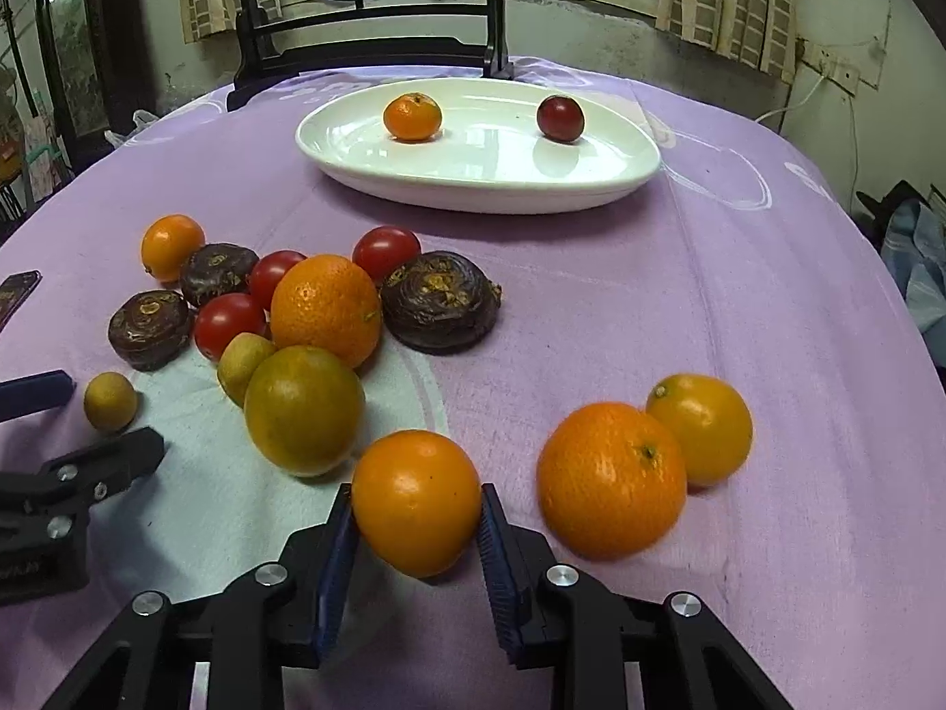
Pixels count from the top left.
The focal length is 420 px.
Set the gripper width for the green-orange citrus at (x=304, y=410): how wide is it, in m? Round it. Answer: about 0.04 metres
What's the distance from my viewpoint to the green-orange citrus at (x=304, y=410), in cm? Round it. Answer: about 11 centimetres
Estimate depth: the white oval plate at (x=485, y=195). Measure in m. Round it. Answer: about 0.18 metres
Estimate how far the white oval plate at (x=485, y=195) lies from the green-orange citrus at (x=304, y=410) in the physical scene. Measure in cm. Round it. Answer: about 13 centimetres
